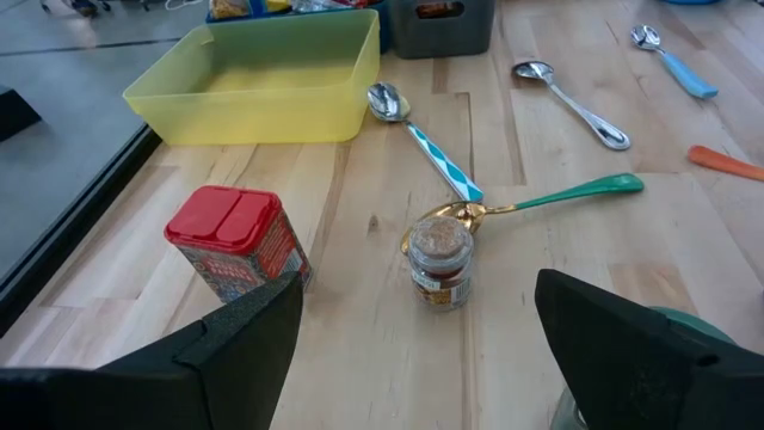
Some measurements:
Operator: Sorting the image centre and the teal handle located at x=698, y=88 by x ascending, which comes first, the centre or the object?
Robot: the centre
Operator: Is the lid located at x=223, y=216 lost if only the right half of the frame is kept?
Robot: yes
Operator: If the two objects were slid sideways until they lined up along the camera's line of sight, which would be blocked from view, the teal handle or the lid?
Robot: the teal handle
Operator: If this photo were mirrored left-to-right, would the teal handle appear on the left or right of the lid?
Robot: left
Operator: Suppose you tipped the photo onto its side so its top edge faced right. Which of the lid or the teal handle would sit nearer the right edge?
Robot: the teal handle
